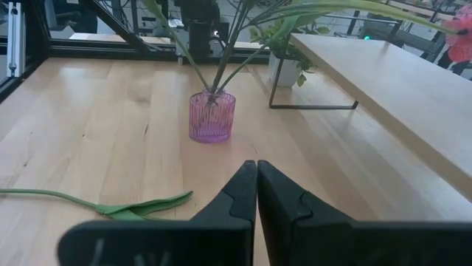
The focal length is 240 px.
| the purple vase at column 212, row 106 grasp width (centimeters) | 5.9 |
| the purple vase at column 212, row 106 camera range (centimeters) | 32.1 |
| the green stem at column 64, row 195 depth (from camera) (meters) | 0.261 |
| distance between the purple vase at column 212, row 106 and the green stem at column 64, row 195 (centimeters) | 19.7 |
